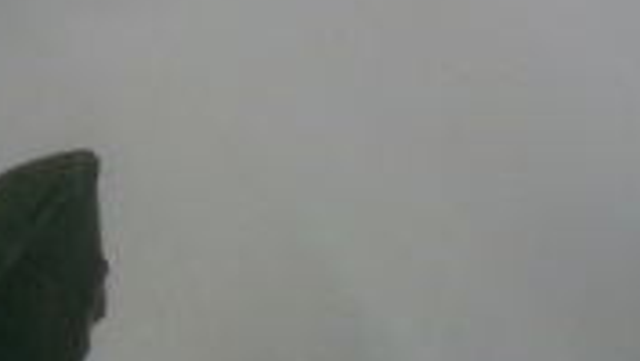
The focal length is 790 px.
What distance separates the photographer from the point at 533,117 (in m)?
0.242

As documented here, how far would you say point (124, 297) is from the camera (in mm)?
199

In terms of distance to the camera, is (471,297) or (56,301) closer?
(56,301)

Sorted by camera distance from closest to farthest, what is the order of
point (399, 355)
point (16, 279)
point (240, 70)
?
point (16, 279) < point (399, 355) < point (240, 70)

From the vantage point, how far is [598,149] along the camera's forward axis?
23.4 cm

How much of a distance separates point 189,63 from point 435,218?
0.313 feet

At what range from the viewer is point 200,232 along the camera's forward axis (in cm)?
21.2

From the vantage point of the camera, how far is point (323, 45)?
260mm

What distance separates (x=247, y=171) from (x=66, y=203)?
0.455 feet

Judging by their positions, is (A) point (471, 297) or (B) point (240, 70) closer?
(A) point (471, 297)

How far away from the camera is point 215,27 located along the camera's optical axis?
0.867 ft

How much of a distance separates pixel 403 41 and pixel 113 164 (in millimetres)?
104

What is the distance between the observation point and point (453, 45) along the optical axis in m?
0.262

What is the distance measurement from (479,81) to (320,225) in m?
0.077

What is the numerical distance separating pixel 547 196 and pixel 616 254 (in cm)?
2.4

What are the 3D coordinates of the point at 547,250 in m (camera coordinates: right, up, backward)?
(0.061, -0.019, -0.211)

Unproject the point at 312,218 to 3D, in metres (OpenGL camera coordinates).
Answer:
(-0.002, -0.010, -0.216)

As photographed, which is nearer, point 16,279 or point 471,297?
point 16,279

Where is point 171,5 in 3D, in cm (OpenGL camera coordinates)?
(-5.2, 6.1, -27.1)

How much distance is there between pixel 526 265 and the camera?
20.8cm

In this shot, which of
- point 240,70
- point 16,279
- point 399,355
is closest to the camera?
point 16,279

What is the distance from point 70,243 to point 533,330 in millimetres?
138

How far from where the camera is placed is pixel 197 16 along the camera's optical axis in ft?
0.878
